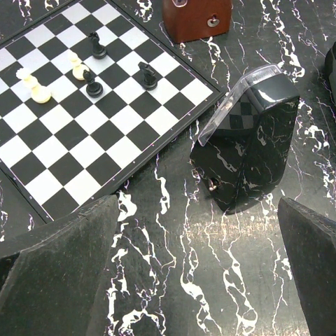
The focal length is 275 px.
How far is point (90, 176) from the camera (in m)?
0.366
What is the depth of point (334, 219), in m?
0.383
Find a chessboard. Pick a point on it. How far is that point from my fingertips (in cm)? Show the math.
Where the fingertips would meet: at (198, 204), depth ≈ 14.9 cm
Chessboard: at (73, 105), depth ≈ 39.8 cm
Forward = object depth - fingertip depth = 39.8 - 14.9 = 24.9 cm
Right of the fingertips ≈ -18.5 cm
Down from the fingertips ≈ -11.3 cm
Straight-line distance = √(forward² + right² + down²) = √(24.9² + (-18.5)² + (-11.3)²) = 33.0 cm
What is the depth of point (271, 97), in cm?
20.9
